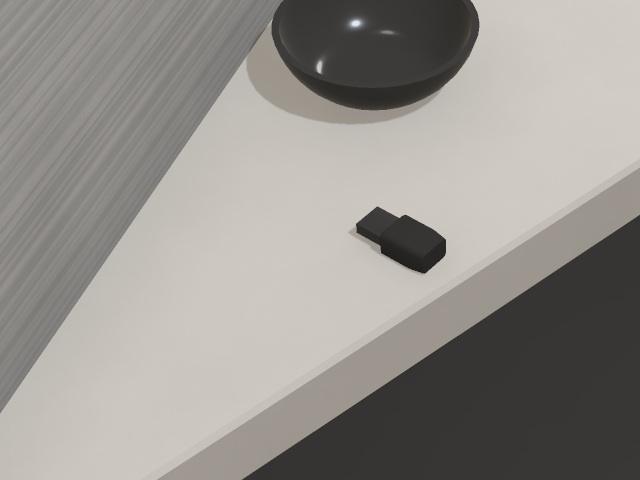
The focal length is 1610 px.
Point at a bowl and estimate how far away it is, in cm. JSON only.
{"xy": [375, 47], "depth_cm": 65.0}
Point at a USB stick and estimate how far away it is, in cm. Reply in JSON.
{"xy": [403, 239], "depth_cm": 55.8}
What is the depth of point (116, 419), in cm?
51.6
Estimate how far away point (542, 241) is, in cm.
58.0
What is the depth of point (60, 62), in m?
0.51
